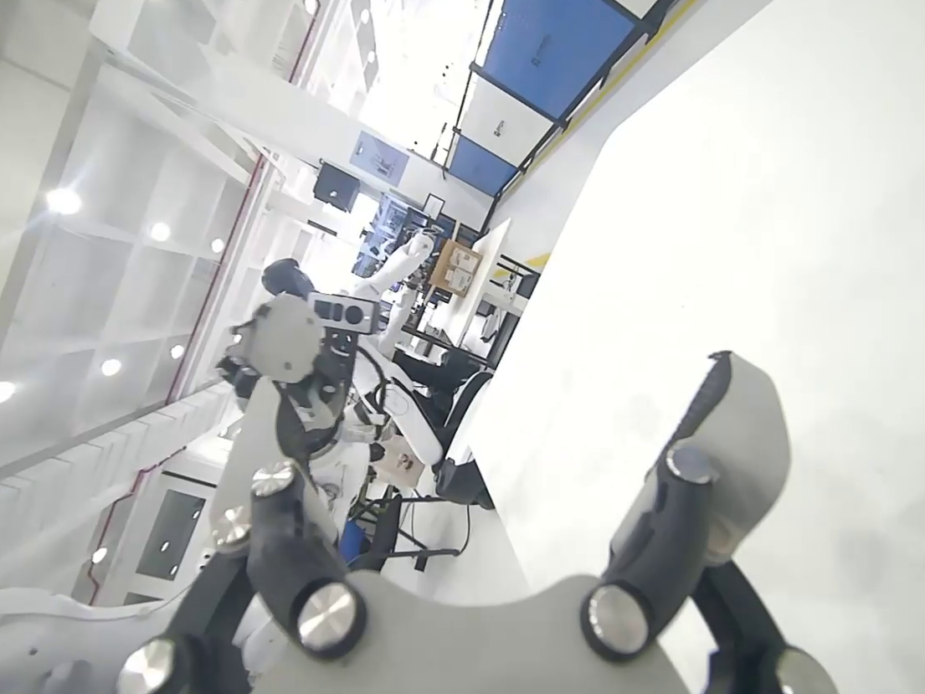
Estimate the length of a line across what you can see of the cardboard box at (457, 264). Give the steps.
Real span ~ 23.3 cm
Opposite edges: (446, 290), (465, 247)
Span in pixels = sqrt((465 - 446)**2 + (290 - 247)**2) = 47 px
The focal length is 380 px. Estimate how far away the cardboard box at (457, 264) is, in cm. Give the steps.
Distance from the camera = focal length * real span / span in pixels = 380 * 23.3 / 47 = 188.4 cm
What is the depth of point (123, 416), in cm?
438.6
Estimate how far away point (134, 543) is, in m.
4.64
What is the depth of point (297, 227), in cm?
533.8
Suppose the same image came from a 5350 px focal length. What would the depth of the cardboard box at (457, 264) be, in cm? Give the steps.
Distance from the camera = focal length * real span / span in pixels = 5350 * 23.3 / 47 = 2652.2 cm
